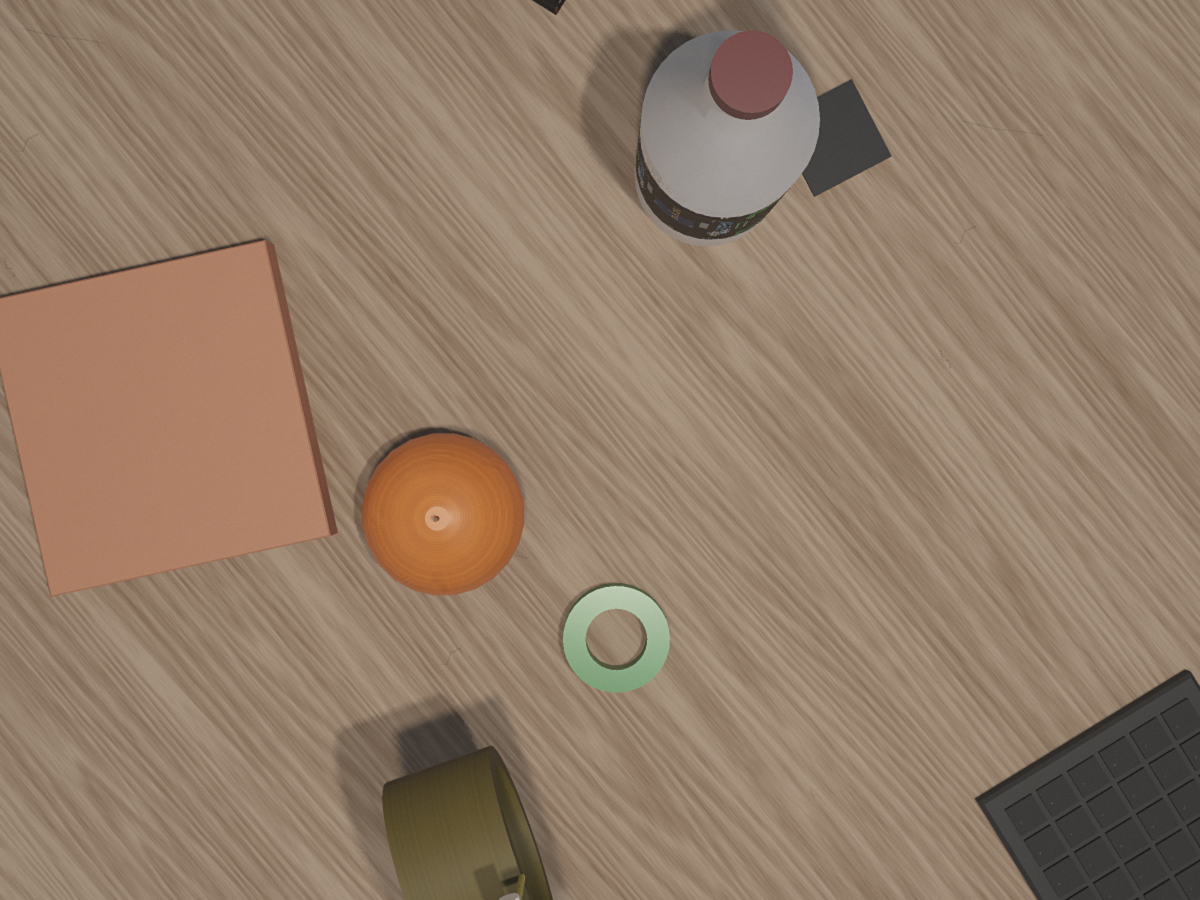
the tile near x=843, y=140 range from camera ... 38.7 inches
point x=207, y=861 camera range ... 39.2 inches
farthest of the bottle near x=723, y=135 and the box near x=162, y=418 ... the box
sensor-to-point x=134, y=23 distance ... 38.8 inches
